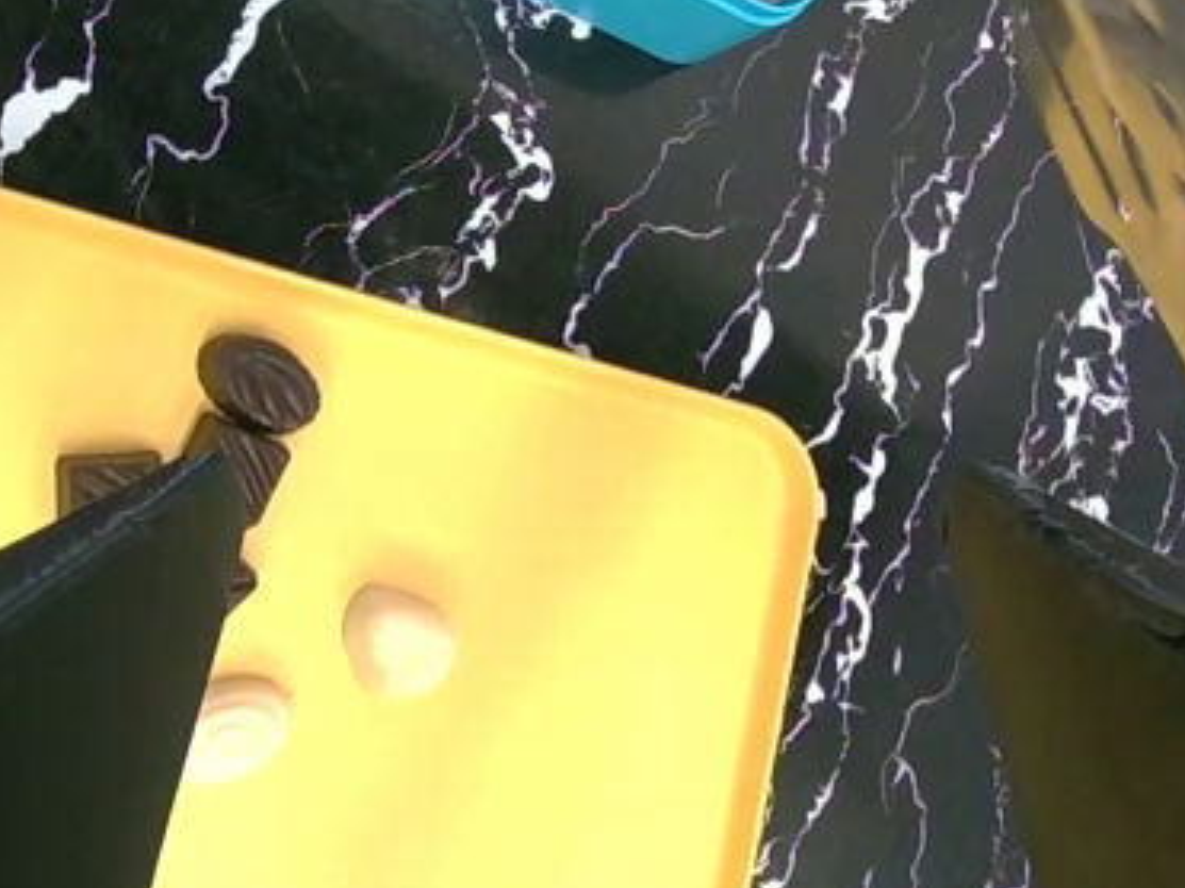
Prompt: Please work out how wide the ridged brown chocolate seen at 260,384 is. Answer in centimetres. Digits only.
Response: 2.3

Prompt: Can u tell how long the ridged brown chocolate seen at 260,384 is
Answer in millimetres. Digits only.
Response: 34

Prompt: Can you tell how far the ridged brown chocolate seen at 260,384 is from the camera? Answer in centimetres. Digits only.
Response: 34.5

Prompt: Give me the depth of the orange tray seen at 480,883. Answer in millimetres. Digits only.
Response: 382

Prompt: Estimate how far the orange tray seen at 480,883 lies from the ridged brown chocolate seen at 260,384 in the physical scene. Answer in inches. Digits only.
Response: 6.7

